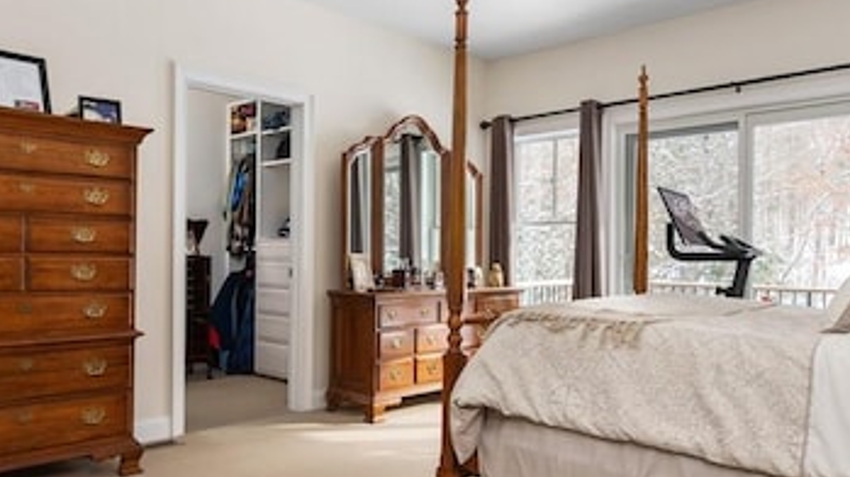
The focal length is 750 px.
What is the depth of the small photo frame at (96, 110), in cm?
371.3
